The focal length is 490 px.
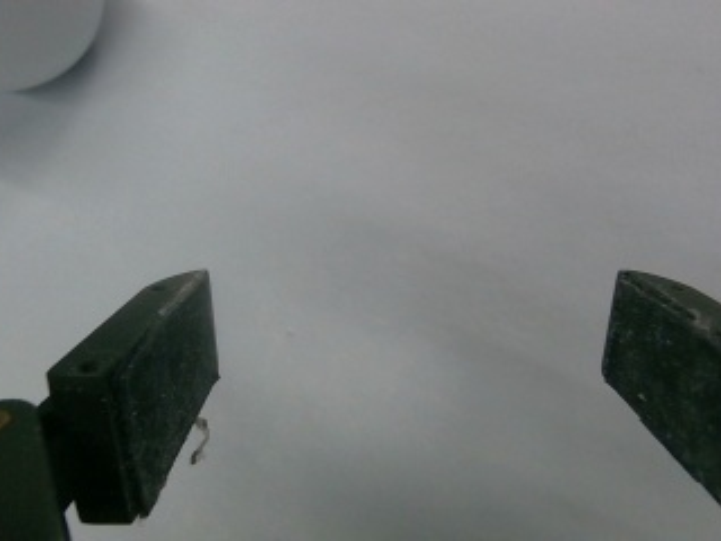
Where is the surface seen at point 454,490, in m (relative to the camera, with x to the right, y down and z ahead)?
(0.025, 0.059, 0.131)

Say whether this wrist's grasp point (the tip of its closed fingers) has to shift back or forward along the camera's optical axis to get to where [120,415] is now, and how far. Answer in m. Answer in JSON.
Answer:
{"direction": "back", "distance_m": 0.047}

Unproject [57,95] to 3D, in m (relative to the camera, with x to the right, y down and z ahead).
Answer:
(-0.123, -0.071, 0.200)

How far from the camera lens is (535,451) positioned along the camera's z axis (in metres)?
0.130

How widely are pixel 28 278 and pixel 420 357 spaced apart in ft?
0.464

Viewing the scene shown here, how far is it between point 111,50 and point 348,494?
7.61 inches

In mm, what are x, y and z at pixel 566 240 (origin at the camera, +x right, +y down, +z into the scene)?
(62, -9, 145)

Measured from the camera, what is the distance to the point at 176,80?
0.191 m

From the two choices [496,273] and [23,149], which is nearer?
[496,273]

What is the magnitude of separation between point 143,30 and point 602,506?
0.233 m

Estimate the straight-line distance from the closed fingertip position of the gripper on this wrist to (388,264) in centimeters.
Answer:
4.2

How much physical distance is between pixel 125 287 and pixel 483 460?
0.417ft

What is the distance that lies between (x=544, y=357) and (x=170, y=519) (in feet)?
0.384

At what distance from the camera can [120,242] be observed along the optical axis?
173mm

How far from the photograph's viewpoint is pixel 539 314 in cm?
14.1

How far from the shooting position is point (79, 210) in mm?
180

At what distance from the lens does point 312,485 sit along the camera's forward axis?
5.45 inches

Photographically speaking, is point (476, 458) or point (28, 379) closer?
point (476, 458)

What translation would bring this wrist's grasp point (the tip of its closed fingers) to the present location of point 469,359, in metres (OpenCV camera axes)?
(0.020, 0.019, 0.028)

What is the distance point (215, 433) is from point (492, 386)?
8.3cm

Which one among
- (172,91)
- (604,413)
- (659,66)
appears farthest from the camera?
(172,91)

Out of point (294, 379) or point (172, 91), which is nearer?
point (294, 379)

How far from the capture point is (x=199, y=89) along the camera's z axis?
187 mm

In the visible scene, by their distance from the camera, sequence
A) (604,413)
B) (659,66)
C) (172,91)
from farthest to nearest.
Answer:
(172,91), (659,66), (604,413)

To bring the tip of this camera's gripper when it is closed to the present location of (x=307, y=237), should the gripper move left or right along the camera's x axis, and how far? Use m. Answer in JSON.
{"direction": "left", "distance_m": 0.028}

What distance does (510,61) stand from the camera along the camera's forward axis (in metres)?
0.166

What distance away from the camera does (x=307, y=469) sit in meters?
0.140
